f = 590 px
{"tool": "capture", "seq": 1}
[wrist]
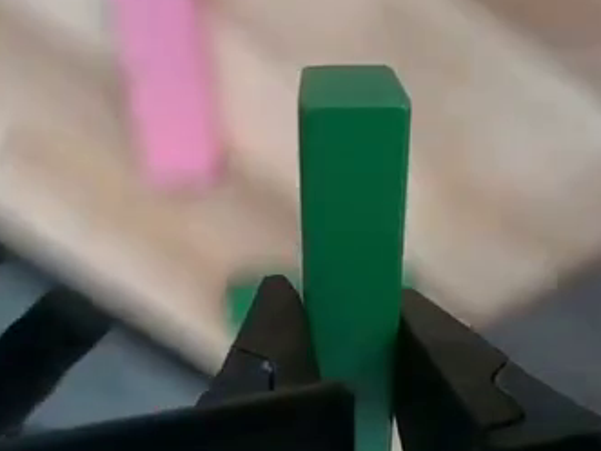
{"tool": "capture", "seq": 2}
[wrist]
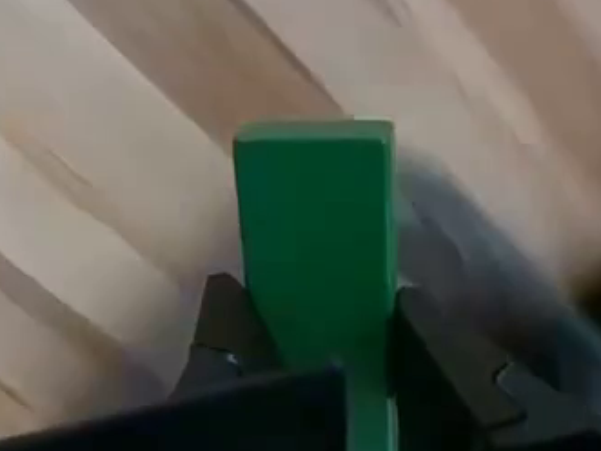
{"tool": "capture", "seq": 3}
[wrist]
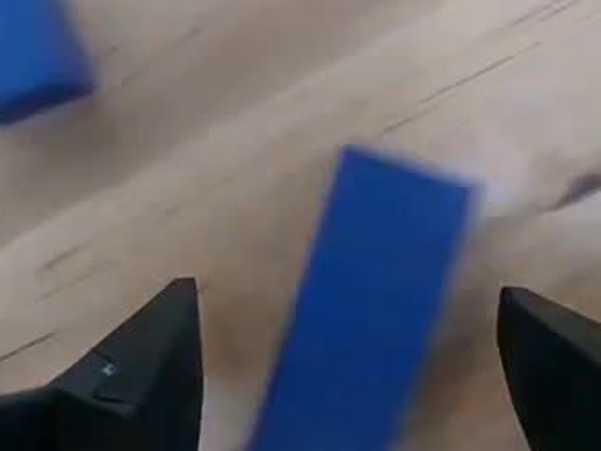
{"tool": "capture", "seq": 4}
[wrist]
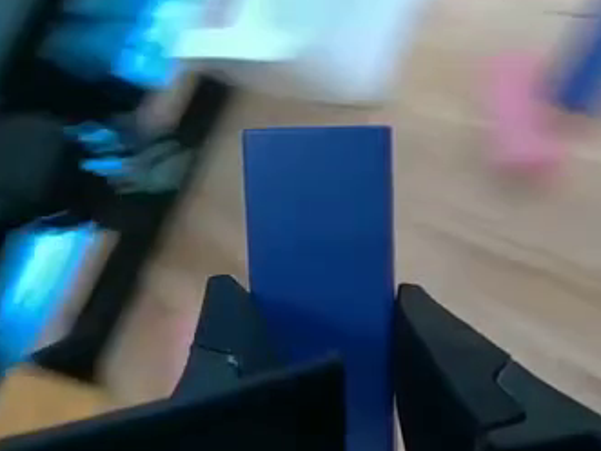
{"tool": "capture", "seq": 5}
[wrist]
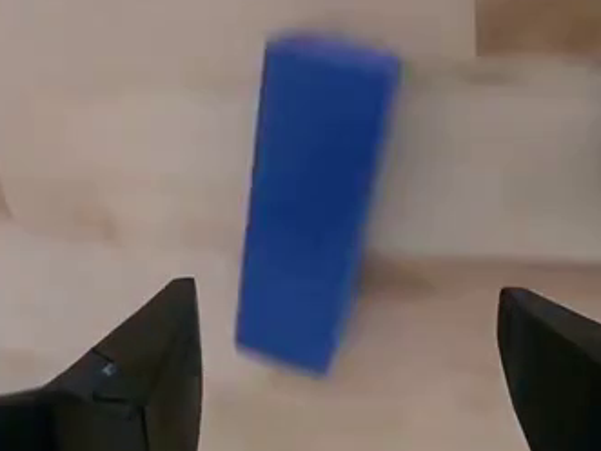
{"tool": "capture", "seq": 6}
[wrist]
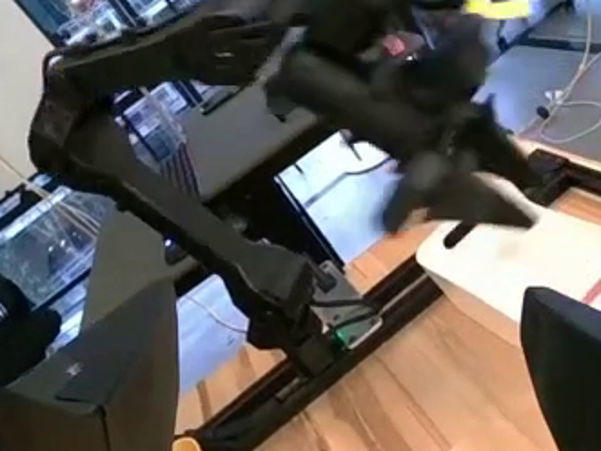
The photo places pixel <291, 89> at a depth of 17in.
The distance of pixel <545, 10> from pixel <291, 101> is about 124in.
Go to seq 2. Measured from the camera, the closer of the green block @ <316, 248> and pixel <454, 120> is the green block @ <316, 248>.
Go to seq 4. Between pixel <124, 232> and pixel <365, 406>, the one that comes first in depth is pixel <365, 406>.
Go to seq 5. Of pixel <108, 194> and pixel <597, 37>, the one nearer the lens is pixel <597, 37>.
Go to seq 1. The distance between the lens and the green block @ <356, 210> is 3in.
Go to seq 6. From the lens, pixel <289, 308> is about 24in away.
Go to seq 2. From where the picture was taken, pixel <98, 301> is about 9in away.
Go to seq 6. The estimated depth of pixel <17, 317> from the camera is 102in.
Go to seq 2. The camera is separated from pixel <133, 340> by 10in.
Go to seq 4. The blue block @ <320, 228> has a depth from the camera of 4in.
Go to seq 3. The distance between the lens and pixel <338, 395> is 4in.
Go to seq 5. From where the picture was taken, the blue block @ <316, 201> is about 5in away.
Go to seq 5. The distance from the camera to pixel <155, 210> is 6in.
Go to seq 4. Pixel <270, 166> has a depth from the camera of 4in.
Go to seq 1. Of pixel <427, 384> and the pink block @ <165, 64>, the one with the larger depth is the pink block @ <165, 64>.
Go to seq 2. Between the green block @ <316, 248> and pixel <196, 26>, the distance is 6in.
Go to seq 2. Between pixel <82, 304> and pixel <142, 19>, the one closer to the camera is pixel <142, 19>.
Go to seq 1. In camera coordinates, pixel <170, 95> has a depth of 8in.
